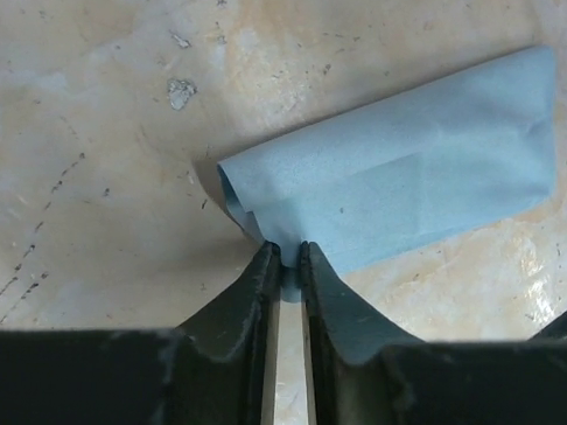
**What distance is pixel column 210, row 216 from the camera at?**
Roughly 14.4 cm.

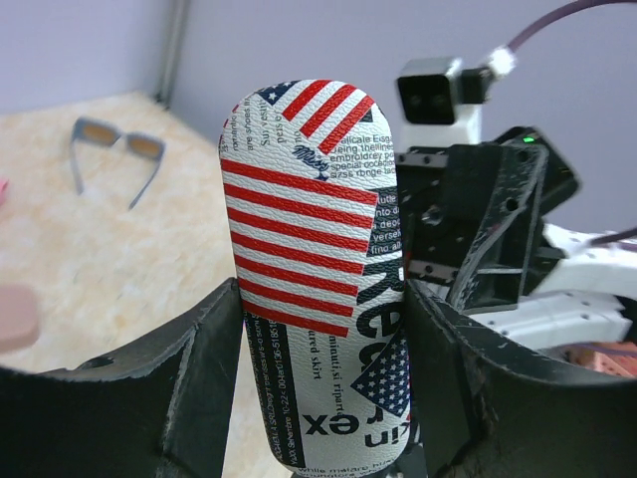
**What distance is pixel column 593, row 195 from the camera at?**
Roughly 64.1 cm.

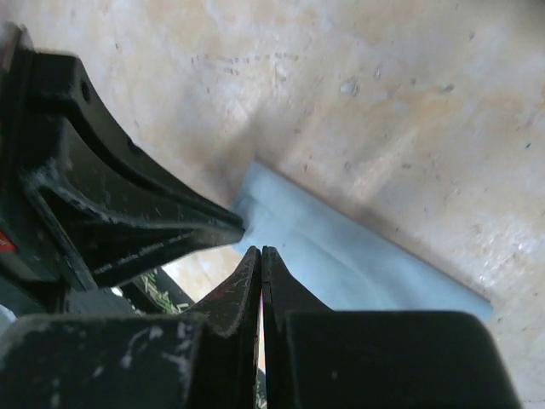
**What distance is pixel column 433, row 212 from the camera at?**
Roughly 15.8 cm.

